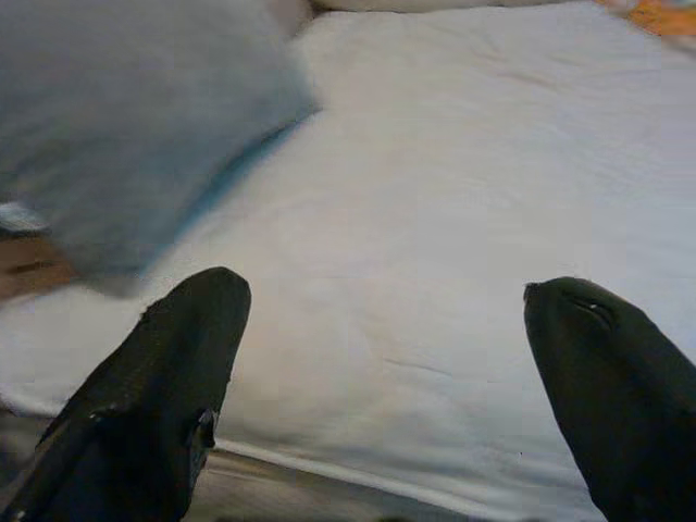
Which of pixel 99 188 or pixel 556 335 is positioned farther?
pixel 99 188

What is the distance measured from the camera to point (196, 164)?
38.2cm

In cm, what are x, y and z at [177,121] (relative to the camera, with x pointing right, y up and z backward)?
(-14.3, 11.6, -36.7)

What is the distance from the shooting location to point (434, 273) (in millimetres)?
357

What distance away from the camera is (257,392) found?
12.26 inches

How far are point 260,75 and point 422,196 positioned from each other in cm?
21.2

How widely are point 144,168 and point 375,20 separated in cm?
86.1

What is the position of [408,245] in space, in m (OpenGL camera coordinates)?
(0.051, 0.013, -0.383)

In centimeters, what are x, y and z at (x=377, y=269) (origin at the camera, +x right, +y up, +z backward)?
(2.3, -0.7, -36.3)

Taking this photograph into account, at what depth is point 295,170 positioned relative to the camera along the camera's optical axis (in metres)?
0.490

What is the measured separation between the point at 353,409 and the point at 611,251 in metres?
0.249

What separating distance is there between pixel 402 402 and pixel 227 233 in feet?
0.724

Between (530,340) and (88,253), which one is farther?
(88,253)

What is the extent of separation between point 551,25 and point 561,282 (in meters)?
1.002

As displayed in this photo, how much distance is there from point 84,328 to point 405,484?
0.267 metres

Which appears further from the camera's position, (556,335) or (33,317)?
(33,317)

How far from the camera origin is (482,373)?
301 millimetres

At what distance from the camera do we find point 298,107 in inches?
20.87

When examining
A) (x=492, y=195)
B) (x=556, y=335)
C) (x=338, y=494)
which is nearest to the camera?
(x=556, y=335)

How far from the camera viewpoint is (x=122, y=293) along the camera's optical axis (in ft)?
1.152

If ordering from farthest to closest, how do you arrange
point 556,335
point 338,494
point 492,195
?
point 492,195
point 338,494
point 556,335

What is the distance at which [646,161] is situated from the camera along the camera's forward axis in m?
0.470

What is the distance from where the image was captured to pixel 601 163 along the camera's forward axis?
0.472 metres
